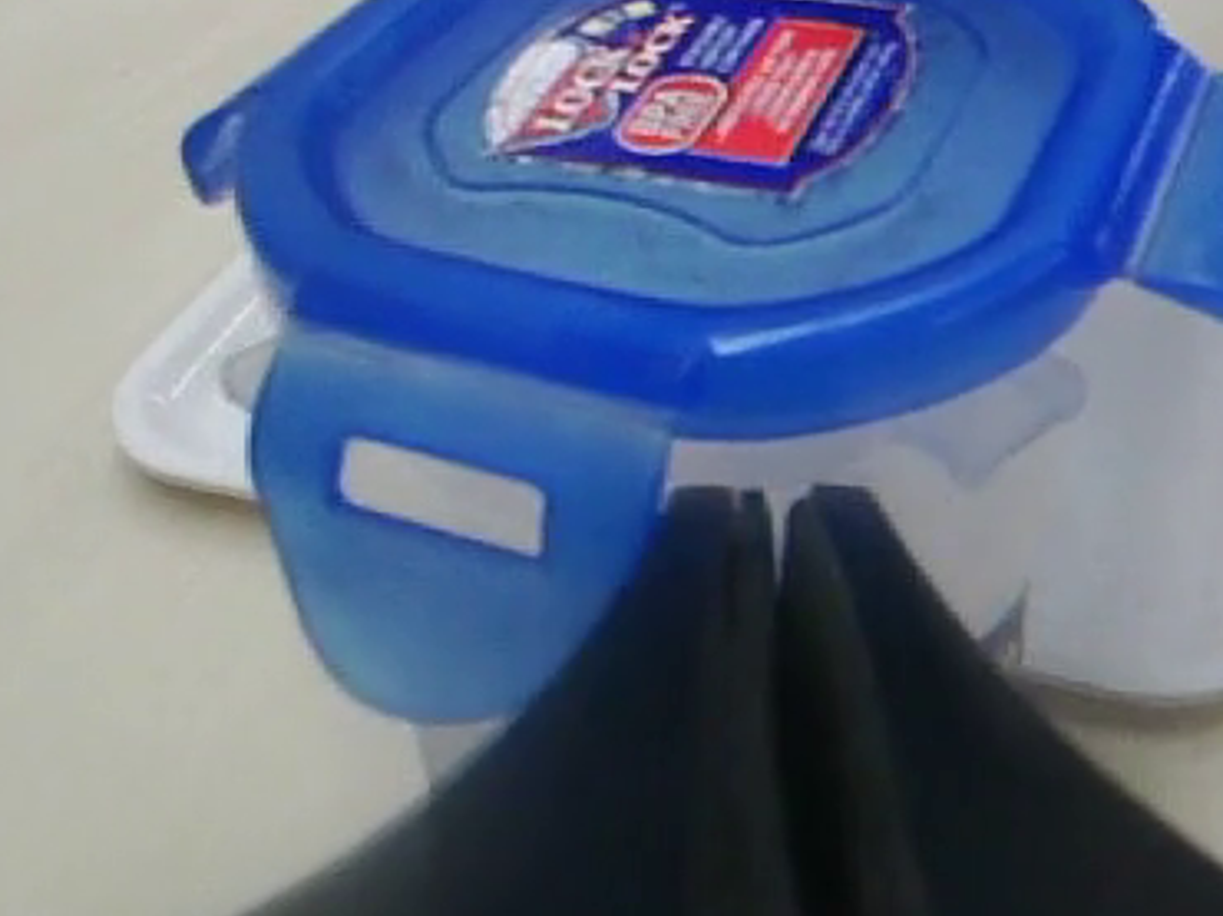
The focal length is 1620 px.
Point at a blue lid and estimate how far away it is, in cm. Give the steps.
Location: (642, 173)
Endpoints: (260, 411), (1177, 50)
Size in pixels = √((1177 - 260)² + (411 - 50)²) = 985 px
True size ≈ 9.1 cm
Depth = focal length × true size / size in pixels = 1620 × 9.1 / 985 = 15.0 cm
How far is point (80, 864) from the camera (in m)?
0.284
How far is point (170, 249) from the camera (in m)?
0.428
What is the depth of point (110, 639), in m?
0.323
